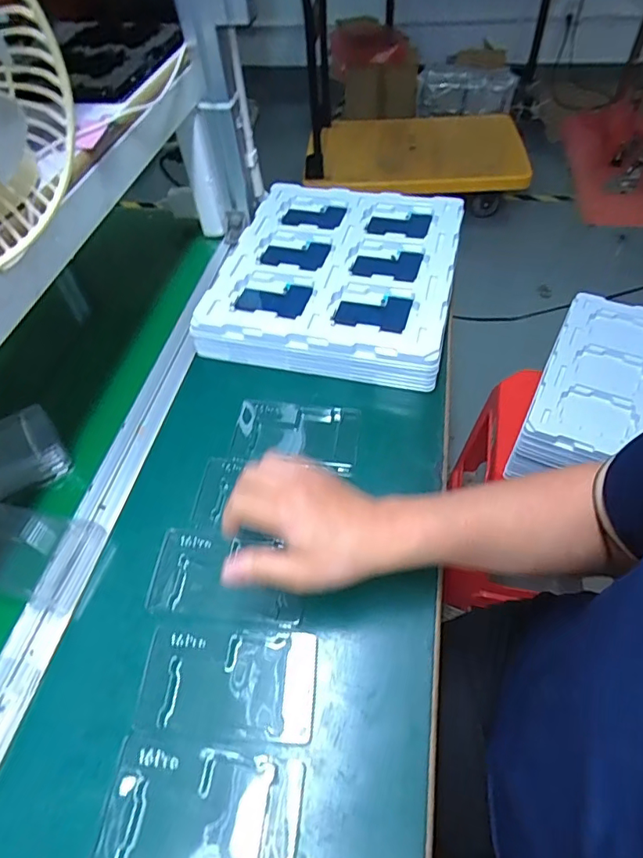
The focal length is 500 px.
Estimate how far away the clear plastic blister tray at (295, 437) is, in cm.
51.7
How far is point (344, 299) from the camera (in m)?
0.619
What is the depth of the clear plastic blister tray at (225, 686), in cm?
37.5
